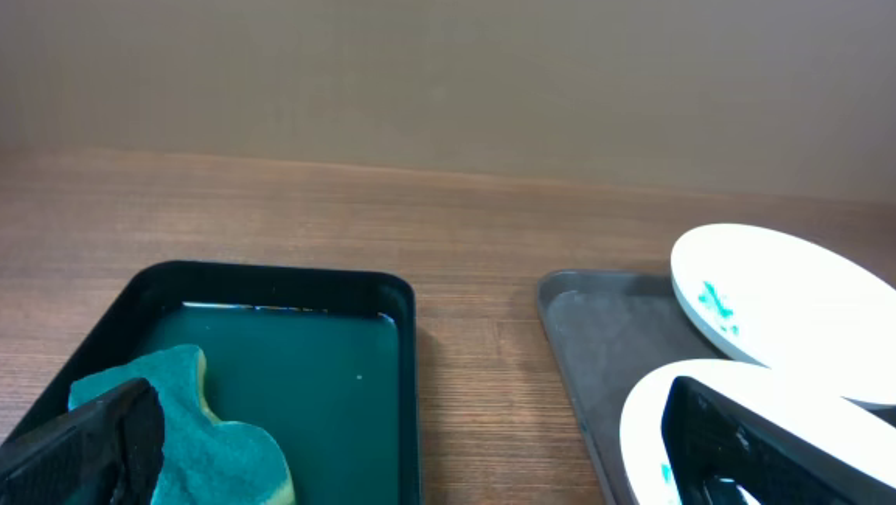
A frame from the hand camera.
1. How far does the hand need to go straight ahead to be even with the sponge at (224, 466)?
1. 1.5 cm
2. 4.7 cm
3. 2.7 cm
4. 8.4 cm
4
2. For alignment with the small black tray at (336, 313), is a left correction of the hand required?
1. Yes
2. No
1
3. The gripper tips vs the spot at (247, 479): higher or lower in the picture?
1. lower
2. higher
2
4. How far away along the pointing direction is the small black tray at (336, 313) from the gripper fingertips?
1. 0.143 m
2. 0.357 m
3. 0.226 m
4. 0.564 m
3
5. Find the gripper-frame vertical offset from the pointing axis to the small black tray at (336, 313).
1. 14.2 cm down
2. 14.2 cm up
1
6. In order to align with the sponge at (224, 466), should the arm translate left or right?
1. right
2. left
2
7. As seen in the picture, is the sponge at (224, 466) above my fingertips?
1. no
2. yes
1
